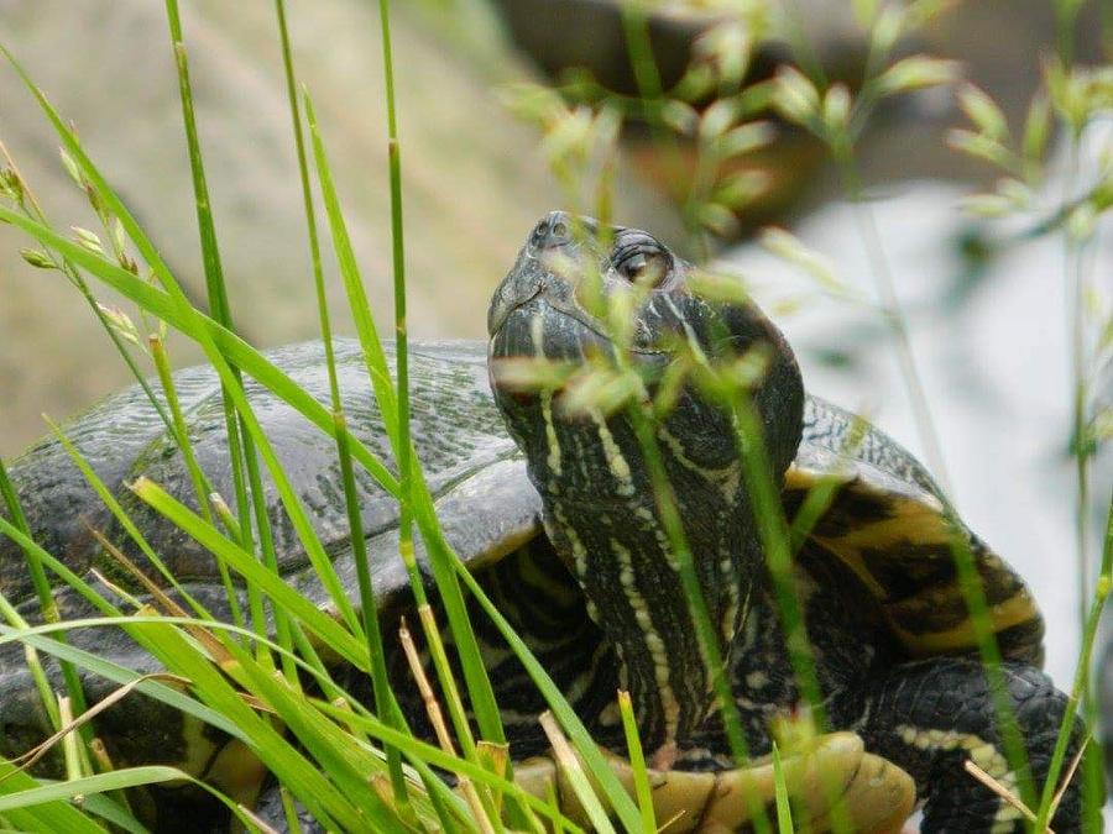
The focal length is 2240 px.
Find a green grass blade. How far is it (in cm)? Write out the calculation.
Position in the image: (418, 491)
Edges: (304, 100), (473, 758)
Span in pixels = √((473 - 304)² + (758 - 100)²) = 679 px
Real span ≈ 9.5 cm
Distance from the camera = focal length · real span / span in pixels = 2240 · 9.5 / 679 = 31.3 cm
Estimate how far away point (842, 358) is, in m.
0.292
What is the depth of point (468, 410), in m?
0.457
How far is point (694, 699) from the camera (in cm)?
42.7
